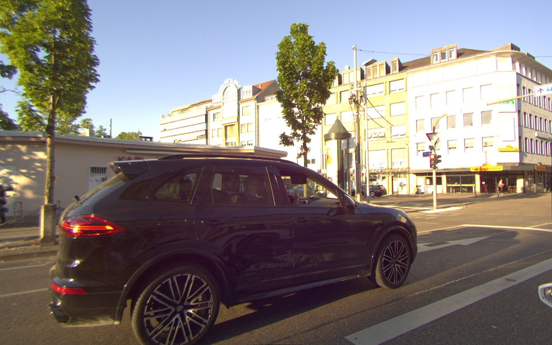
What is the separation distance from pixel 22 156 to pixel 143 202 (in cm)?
1634

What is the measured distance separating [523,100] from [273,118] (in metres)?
35.9

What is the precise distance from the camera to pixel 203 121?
204 ft

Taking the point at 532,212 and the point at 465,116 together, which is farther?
the point at 465,116

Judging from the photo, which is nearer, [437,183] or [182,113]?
[437,183]

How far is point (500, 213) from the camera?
1255cm

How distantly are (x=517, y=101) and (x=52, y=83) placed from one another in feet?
148

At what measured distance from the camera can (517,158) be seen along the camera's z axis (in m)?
34.3

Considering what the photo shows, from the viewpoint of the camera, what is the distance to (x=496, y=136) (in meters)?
33.8

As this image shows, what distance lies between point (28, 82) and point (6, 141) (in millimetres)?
9793

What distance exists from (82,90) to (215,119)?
172ft

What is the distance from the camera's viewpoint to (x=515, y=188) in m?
35.1

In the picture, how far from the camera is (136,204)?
2388mm

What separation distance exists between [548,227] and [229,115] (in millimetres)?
53215

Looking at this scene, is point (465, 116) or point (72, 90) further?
point (465, 116)

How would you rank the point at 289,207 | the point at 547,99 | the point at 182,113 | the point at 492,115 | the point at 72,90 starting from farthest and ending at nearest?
the point at 182,113
the point at 547,99
the point at 492,115
the point at 72,90
the point at 289,207

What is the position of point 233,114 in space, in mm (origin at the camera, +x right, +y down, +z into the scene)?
(-9017, -11595, 56535)

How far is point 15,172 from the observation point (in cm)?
1395

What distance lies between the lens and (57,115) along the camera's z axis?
8.57 meters

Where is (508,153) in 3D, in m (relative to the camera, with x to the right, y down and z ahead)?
(27.53, -2.46, 33.78)

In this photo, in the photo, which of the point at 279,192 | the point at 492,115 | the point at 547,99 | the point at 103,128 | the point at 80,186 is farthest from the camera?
the point at 547,99

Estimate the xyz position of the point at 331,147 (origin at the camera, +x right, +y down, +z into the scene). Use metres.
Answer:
(3.22, -1.55, 17.20)

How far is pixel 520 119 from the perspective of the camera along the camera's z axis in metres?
35.5
